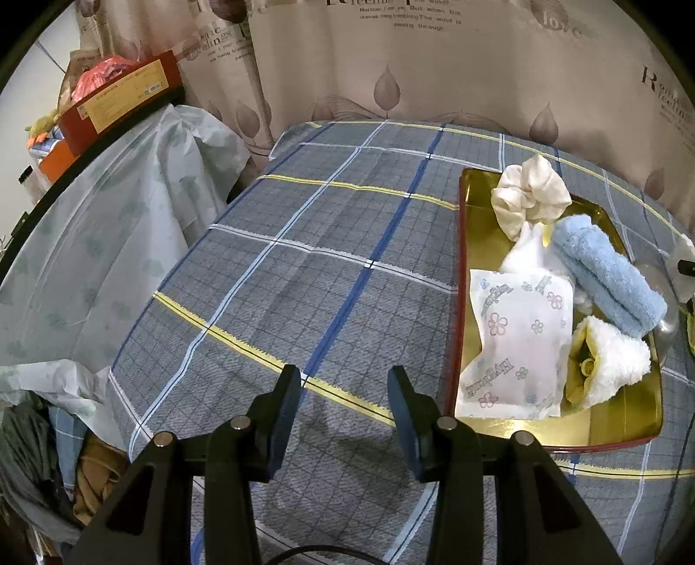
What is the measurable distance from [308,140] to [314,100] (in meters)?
0.124

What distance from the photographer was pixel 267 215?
0.293 metres

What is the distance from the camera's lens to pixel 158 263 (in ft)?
1.865

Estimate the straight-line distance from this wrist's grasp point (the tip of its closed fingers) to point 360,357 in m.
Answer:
0.052

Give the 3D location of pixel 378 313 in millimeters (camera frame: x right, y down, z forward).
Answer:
(27, 10, 199)

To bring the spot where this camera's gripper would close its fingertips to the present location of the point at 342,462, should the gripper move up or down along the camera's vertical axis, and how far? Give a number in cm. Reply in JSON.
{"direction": "down", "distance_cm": 6.5}

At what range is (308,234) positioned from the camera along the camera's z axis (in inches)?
10.27

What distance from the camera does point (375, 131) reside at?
389 millimetres

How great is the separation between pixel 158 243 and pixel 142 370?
0.497 m

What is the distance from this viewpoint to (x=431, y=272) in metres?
0.213

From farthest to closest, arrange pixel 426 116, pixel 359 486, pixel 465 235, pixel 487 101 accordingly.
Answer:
pixel 426 116 > pixel 487 101 > pixel 465 235 > pixel 359 486

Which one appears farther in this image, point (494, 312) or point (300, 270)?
point (300, 270)

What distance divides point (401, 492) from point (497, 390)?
0.279ft

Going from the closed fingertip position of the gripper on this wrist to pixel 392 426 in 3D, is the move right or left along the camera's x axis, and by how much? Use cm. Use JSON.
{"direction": "right", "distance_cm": 3.1}

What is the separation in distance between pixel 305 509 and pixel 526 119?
563 mm

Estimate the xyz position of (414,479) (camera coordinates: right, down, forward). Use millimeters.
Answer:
(43, 107, 130)

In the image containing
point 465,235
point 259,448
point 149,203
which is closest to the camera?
point 259,448

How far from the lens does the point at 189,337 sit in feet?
0.693

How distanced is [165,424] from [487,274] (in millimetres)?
267

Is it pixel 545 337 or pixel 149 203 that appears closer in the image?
pixel 545 337

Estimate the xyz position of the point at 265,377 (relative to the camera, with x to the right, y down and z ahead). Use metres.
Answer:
(-0.056, 0.056, 0.182)

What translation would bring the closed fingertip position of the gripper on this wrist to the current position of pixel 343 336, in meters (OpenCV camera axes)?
(0.001, -0.008, 0.062)

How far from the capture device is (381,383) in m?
0.169

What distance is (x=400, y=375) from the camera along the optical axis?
108 millimetres

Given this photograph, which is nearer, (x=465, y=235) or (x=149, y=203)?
(x=465, y=235)

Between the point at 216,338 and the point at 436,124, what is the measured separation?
0.468m

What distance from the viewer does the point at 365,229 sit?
25.3 centimetres
